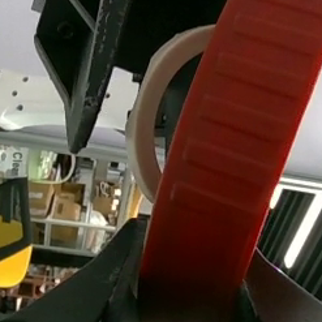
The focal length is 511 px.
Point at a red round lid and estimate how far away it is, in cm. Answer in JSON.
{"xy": [254, 99], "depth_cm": 9.6}
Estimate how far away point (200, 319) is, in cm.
10.8
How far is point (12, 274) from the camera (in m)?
2.121
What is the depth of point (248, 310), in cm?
8.2
